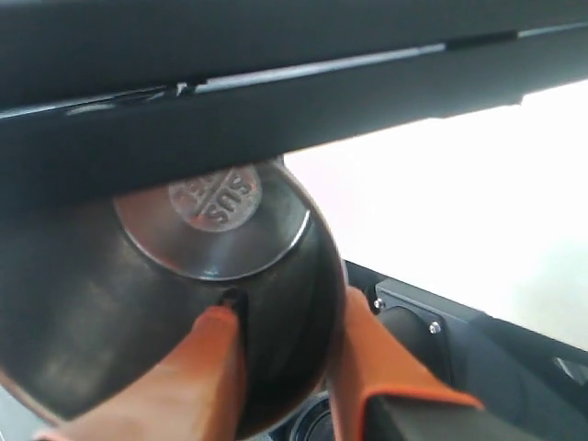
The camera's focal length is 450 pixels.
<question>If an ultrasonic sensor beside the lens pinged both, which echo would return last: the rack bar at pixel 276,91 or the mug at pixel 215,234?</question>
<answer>the mug</answer>
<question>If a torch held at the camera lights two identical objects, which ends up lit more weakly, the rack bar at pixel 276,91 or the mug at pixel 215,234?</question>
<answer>the mug</answer>
